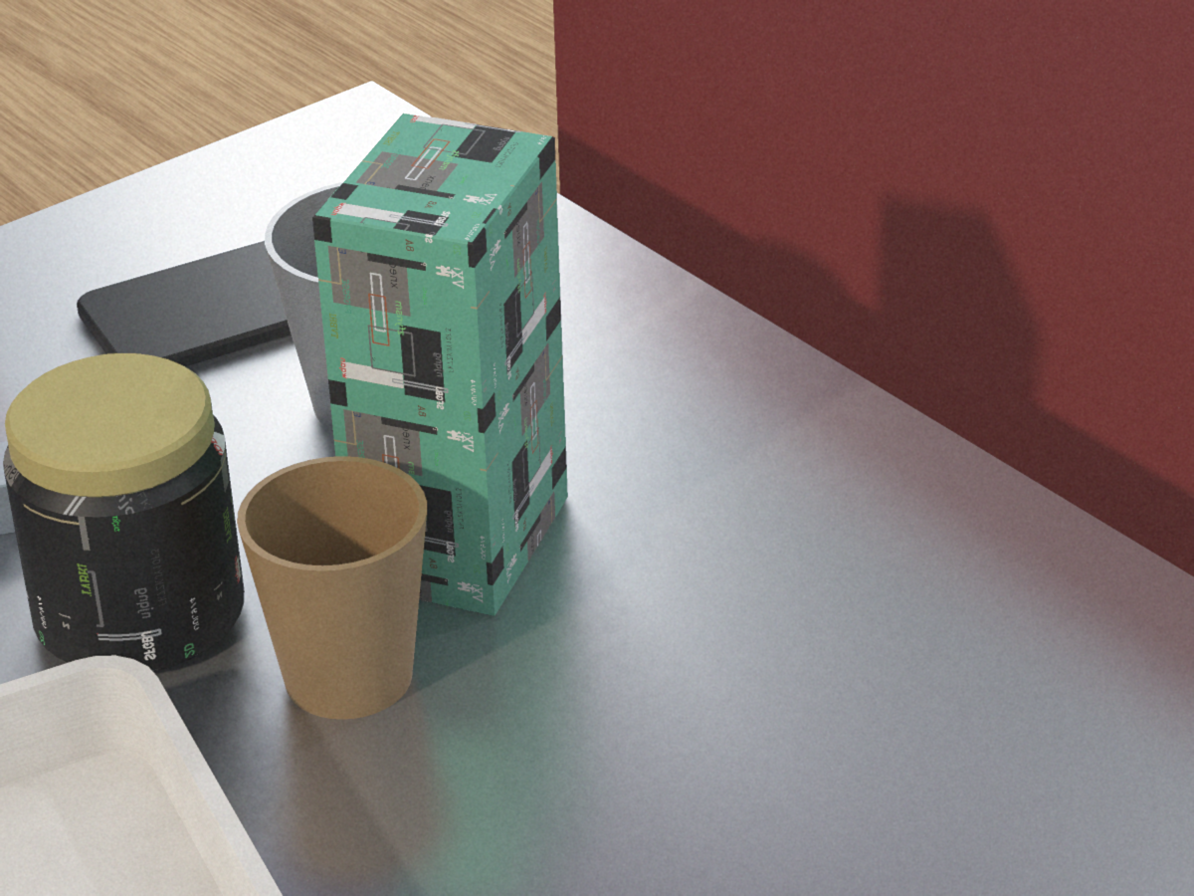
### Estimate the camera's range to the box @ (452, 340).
996 millimetres.

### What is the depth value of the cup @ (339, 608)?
980 millimetres.

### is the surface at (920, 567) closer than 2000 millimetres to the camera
Yes.

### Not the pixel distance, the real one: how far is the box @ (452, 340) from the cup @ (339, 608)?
107 millimetres.

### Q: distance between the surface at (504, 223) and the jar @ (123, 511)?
176 millimetres.

